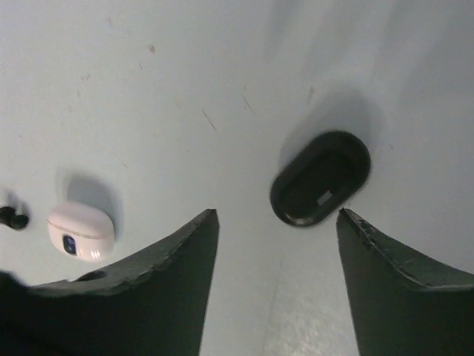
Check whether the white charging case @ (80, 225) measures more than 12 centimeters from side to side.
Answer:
No
